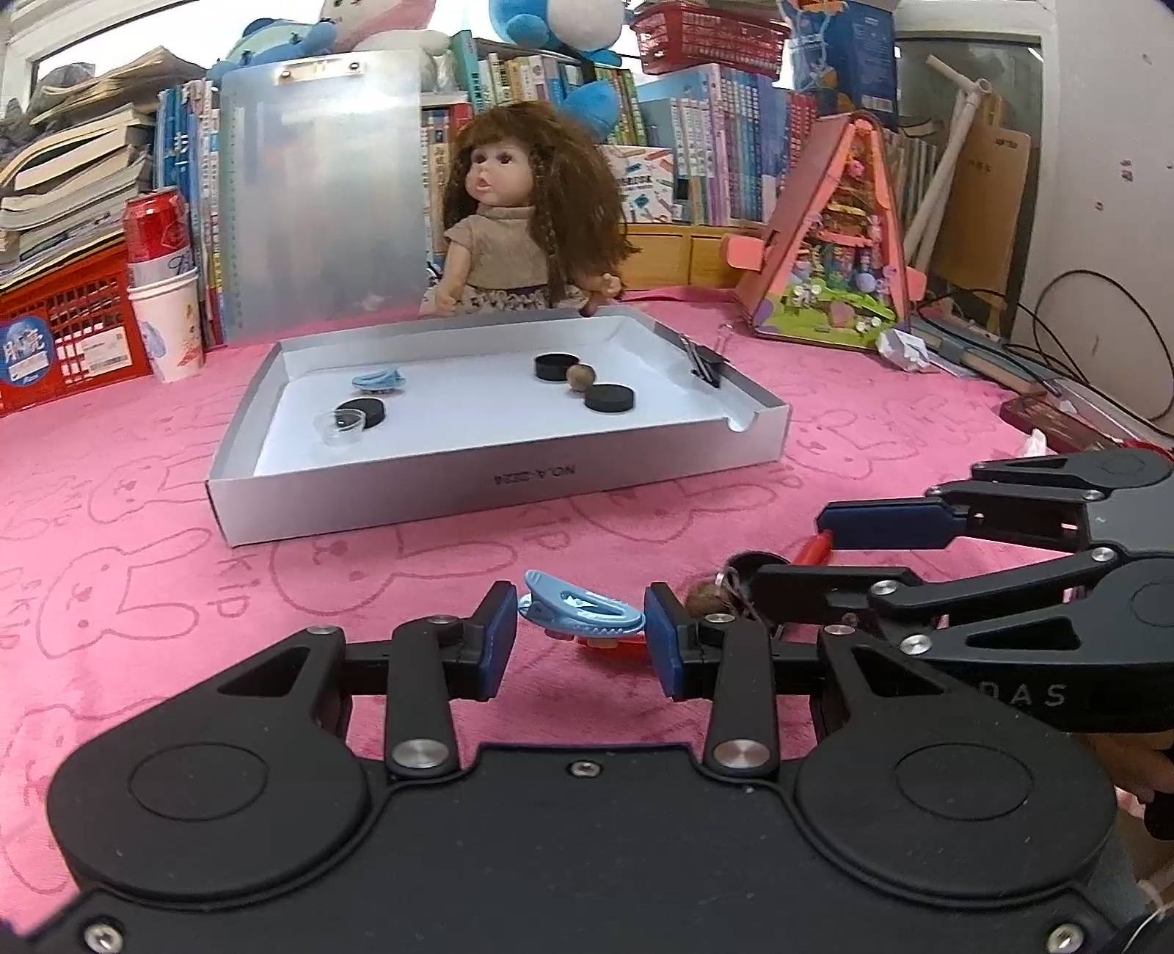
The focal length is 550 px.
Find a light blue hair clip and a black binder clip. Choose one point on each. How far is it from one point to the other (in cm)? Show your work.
Light blue hair clip: at (584, 611), depth ≈ 15.5 cm
Black binder clip: at (703, 362), depth ≈ 36.0 cm
Difference in the image plane ≈ 13.7 cm
Depth difference = 36.0 - 15.5 = 20.5 cm
Straight-line distance = √(difference in the image plane² + depth difference²) = √(13.7² + 20.5²) = 24.7 cm
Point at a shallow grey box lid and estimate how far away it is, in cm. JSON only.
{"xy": [507, 481], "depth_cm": 24.9}
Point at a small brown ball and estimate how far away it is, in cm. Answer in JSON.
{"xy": [578, 375], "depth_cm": 37.0}
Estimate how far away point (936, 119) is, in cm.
62.9
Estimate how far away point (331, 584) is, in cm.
20.4
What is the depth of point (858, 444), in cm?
33.2
